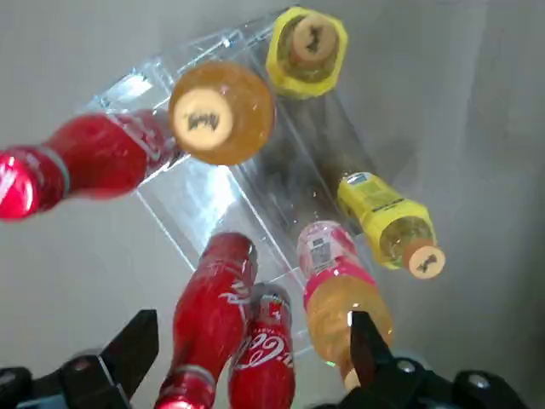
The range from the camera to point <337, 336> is 236 mm.
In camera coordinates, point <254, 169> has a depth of 461 mm.
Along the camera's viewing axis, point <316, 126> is 443 mm out.
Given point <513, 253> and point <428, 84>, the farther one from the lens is point <513, 253>.
